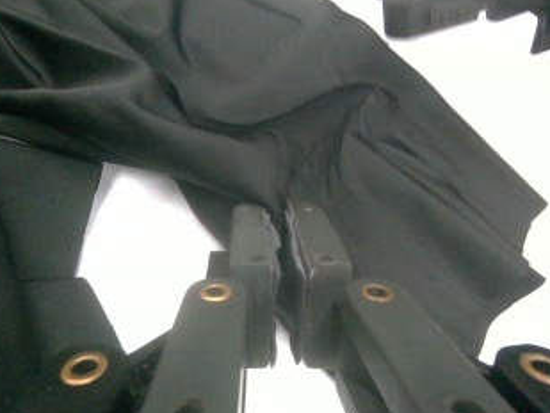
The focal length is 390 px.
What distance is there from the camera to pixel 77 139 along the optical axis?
100 mm

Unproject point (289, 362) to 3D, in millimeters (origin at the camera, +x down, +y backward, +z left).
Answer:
(48, -119, -4)

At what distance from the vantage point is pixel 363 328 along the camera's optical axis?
0.062 meters

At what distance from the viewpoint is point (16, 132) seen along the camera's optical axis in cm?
9.4

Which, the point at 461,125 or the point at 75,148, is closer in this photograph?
the point at 75,148

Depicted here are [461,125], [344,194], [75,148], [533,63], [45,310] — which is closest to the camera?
[45,310]

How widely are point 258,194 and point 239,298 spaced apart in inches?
2.15

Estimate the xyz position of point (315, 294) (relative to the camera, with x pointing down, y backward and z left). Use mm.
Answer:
(17, -75, -8)

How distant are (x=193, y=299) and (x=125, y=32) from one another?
4.78 inches

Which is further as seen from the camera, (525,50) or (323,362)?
(525,50)

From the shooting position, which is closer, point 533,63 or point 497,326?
point 497,326

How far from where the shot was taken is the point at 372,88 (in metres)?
0.190

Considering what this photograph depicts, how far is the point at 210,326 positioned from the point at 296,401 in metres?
0.074

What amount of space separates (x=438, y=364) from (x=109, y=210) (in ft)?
0.329

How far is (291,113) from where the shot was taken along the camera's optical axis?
6.44 inches

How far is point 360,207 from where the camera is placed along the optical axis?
0.521 feet

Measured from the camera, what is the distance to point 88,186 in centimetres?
9.7

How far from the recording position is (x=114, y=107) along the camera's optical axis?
104 mm

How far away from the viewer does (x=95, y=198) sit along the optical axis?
113 mm

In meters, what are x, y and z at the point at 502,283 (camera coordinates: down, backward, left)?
(0.033, -0.172, -0.096)

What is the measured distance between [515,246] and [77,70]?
19.8 centimetres

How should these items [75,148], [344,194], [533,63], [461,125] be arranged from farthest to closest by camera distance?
[533,63], [461,125], [344,194], [75,148]

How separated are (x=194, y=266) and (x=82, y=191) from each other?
4.2cm
